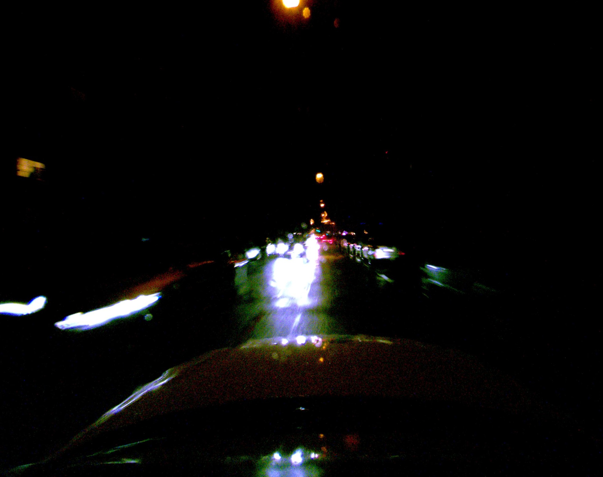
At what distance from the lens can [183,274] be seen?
4621 millimetres

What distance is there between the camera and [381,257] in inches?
521

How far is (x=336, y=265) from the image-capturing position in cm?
1425

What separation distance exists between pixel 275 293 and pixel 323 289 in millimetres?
1465

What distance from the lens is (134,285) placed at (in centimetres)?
398

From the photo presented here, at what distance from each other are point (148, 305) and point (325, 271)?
830 cm

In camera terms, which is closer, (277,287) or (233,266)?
(233,266)

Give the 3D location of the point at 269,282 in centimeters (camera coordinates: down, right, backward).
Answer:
(148, -106, -919)

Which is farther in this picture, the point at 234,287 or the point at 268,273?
the point at 268,273

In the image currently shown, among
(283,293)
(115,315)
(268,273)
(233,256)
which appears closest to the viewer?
(115,315)

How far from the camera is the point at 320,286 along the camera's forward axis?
26.9 feet

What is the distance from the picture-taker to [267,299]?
22.3 feet

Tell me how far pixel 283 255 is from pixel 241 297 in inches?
562

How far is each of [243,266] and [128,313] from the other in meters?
3.71

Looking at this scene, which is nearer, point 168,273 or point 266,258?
point 168,273

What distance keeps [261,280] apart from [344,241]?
69.7ft

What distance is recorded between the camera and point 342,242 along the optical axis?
29.7 metres

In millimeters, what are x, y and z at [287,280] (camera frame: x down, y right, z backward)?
(1450, -465, -9245)

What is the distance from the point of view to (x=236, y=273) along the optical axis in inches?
262

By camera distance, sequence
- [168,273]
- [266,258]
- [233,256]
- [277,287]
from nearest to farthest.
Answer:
[168,273] → [233,256] → [277,287] → [266,258]

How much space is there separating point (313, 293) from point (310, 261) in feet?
31.3

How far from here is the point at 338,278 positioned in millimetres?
9496

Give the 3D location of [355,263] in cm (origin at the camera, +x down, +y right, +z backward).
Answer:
(143, 317, -1507)
